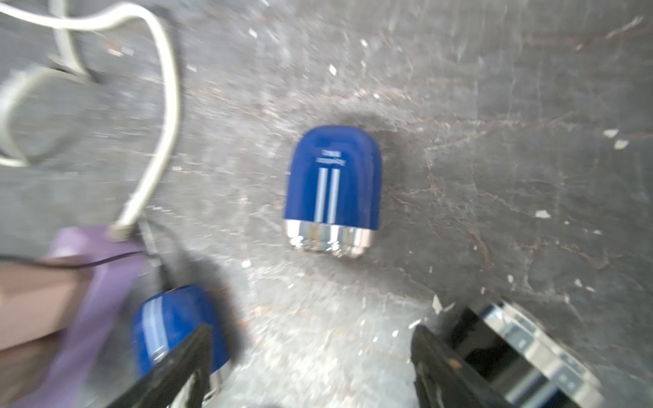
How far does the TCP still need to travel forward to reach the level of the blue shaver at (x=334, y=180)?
Approximately 5.5 centimetres.
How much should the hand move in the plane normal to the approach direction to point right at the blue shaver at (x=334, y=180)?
Right: 1.0 centimetres / up: 4.3 centimetres.
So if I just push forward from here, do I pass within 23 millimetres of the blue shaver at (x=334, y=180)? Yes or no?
No.
